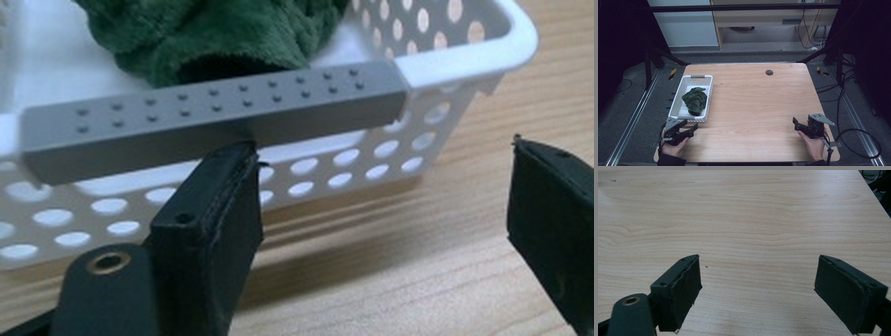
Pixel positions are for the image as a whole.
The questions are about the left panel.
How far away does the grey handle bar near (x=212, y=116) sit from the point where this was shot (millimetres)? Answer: Approximately 96 millimetres.
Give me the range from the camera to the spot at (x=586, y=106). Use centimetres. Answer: Approximately 20.5 centimetres.
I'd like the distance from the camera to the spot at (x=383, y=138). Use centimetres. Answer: Approximately 13.7 centimetres.
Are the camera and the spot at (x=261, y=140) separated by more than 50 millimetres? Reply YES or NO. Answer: YES.
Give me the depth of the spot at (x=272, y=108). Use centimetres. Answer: Approximately 9.8 centimetres.
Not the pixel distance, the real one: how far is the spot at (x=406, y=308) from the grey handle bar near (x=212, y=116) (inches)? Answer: Approximately 3.7 inches.
